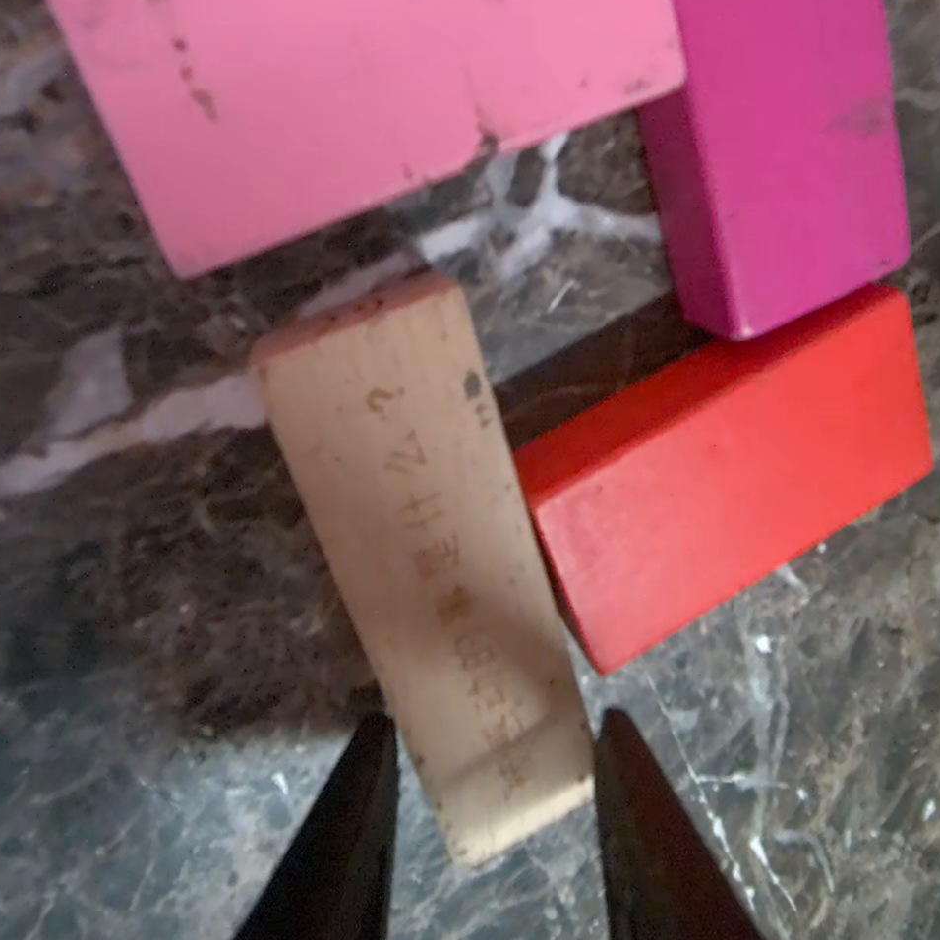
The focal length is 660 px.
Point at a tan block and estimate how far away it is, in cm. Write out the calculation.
Location: (429, 554)
Edge pixels: (344, 602), (537, 540)
Span in pixels = sqrt((537 - 344)**2 + (602 - 540)**2) = 203 px
Real span ~ 2.5 cm
Distance from the camera = focal length * real span / span in pixels = 660 * 2.5 / 203 = 8.1 cm
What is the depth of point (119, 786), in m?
0.093
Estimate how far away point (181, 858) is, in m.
0.098
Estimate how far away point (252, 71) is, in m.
0.064
